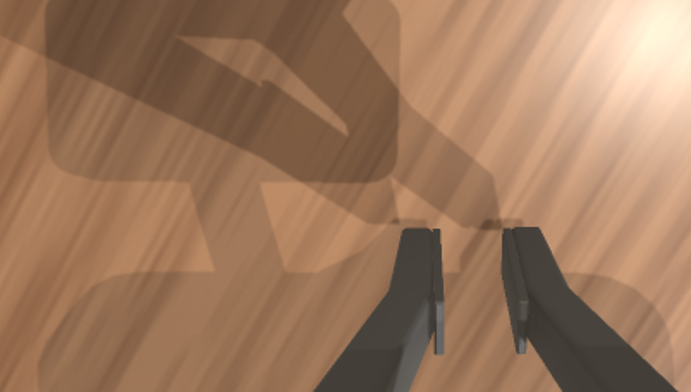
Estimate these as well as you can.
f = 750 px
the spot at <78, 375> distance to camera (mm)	196
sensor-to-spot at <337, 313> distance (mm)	182
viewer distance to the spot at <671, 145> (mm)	162
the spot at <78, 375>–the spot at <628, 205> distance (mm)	140
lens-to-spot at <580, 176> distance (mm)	167
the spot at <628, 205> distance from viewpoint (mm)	166
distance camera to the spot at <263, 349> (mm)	187
